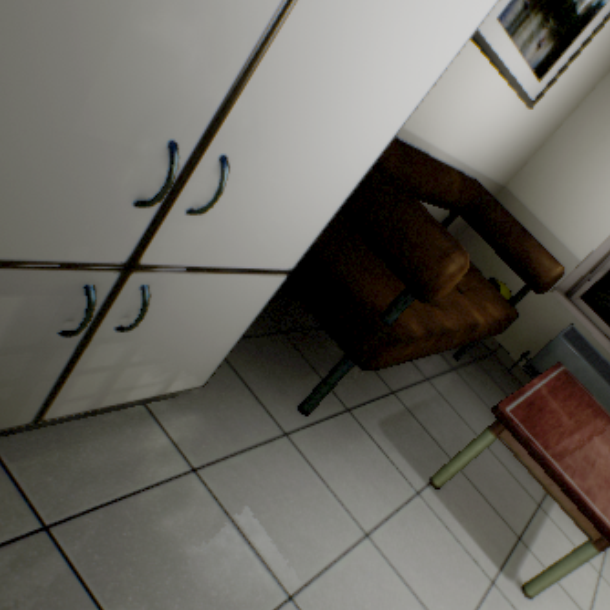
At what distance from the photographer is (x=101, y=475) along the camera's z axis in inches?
65.2

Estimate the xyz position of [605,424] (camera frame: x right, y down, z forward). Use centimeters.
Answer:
(182, 72, 327)

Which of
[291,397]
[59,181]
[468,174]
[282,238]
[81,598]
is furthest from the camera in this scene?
[468,174]

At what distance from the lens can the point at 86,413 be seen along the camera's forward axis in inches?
69.8

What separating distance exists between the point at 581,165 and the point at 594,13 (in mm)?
1224

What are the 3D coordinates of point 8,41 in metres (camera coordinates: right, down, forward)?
(-0.37, -0.32, 0.85)

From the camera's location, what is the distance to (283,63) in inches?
46.2

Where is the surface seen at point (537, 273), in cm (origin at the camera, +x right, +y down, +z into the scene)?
(153, -20, 372)

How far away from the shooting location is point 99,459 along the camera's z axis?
5.57 ft

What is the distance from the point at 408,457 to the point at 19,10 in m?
2.31

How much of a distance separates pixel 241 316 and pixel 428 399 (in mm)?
1820

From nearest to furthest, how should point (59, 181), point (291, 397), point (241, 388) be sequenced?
point (59, 181)
point (241, 388)
point (291, 397)

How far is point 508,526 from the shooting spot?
2757 millimetres

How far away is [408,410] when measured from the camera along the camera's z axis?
3062 mm

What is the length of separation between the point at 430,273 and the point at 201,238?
0.92 meters

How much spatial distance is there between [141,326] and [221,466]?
66 cm

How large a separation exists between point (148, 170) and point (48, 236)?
0.69ft

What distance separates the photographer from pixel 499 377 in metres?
4.42

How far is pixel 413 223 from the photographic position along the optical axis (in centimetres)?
208

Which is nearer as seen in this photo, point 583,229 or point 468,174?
point 468,174

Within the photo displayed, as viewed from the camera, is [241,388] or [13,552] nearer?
[13,552]

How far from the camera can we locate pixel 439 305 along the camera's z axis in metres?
2.85

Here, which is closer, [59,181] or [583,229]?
[59,181]
